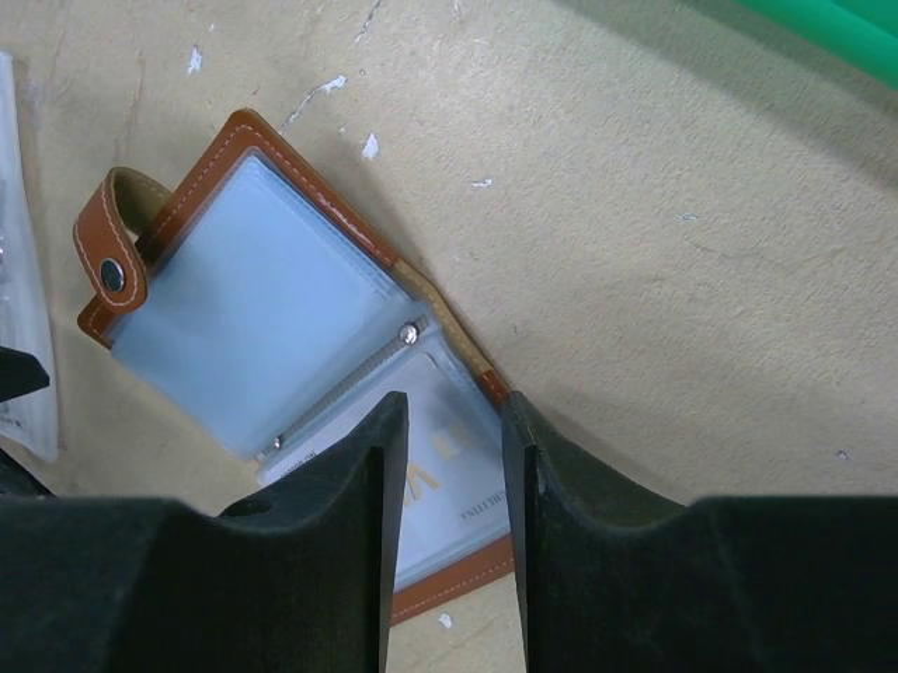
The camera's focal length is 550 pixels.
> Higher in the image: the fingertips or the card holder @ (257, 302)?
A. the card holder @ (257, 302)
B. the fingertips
A. the card holder @ (257, 302)
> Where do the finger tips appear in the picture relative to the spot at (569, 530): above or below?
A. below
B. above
B. above
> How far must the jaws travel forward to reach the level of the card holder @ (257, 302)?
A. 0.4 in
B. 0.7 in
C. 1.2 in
C. 1.2 in
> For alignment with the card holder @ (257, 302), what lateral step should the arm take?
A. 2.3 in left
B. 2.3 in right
A. 2.3 in left
